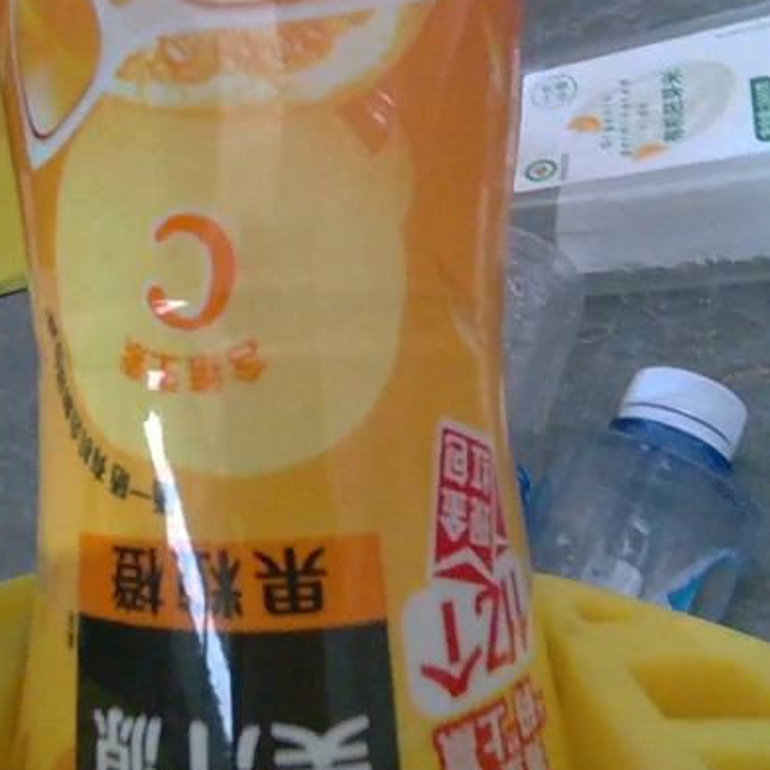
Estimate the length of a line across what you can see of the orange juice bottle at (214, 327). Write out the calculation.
Actual size ≈ 3.9 cm
Edges: (38, 335), (498, 315)
Size in the image = √((498 − 38)² + (335 − 315)²) = 460 px
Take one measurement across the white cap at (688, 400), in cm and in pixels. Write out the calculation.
Actual size ≈ 1.7 cm
Edges: (677, 429), (699, 374)
Size in the image = √((699 − 677)² + (429 − 374)²) = 59 px
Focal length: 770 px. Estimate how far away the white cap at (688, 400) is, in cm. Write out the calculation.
Depth = focal length × actual size / size in the image = 770 × 1.7 / 59 = 22.2 cm
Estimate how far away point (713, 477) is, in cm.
20.3
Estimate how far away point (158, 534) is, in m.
0.054
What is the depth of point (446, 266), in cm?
6.3
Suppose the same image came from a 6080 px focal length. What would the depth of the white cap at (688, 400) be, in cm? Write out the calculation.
Depth = focal length × actual size / size in the image = 6080 × 1.7 / 59 = 175.2 cm
